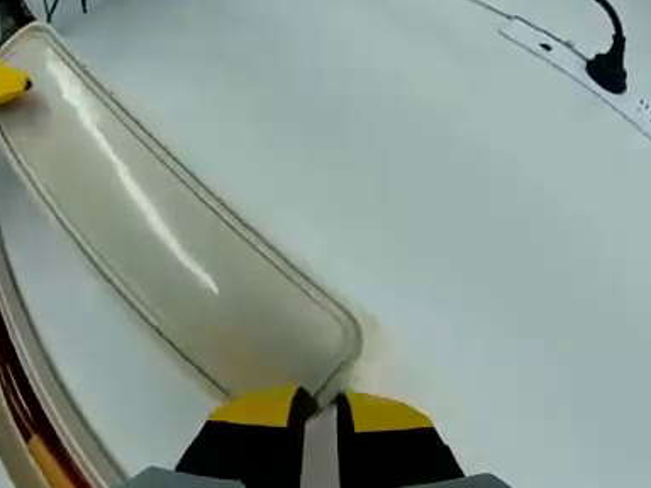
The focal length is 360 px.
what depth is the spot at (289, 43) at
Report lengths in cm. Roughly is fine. Approximately 22 cm.
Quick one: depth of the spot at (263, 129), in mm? Approximately 186 mm.
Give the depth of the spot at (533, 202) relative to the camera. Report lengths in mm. Approximately 155 mm.
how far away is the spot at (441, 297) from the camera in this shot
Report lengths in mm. Approximately 140 mm.
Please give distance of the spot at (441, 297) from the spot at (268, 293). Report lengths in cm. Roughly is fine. Approximately 7 cm.
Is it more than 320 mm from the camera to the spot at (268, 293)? No.
